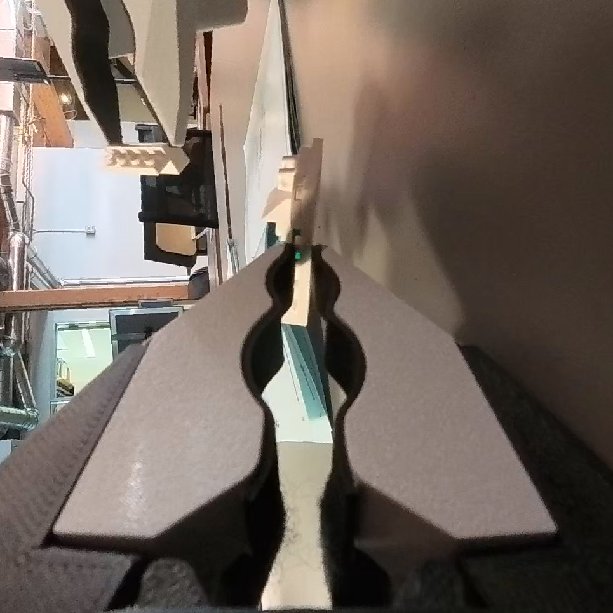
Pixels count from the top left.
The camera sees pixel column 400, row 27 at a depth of 13 cm.
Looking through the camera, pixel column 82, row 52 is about 20 cm away.
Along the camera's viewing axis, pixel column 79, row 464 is 7 cm out.
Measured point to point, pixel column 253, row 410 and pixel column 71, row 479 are 3 cm apart.
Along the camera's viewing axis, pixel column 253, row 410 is 8 cm out.
